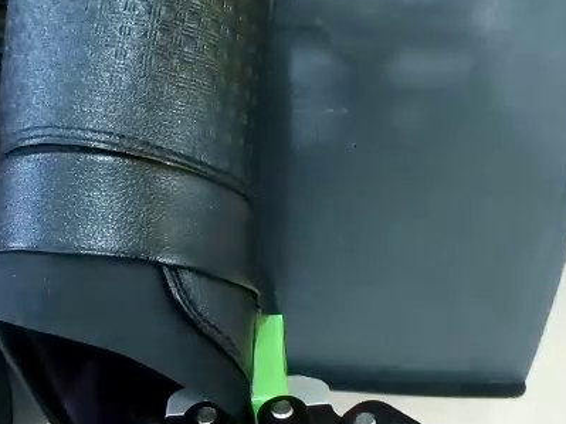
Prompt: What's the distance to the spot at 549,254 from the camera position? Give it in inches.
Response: About 8.5 in.

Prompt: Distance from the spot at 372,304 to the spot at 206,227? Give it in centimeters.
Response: About 14.3 cm.

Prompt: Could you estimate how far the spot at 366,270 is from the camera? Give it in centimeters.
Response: About 22.8 cm.

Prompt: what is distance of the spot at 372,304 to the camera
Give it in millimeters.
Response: About 234 mm.

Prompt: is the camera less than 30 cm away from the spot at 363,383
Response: Yes.

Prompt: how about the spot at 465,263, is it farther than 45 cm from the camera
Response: No.

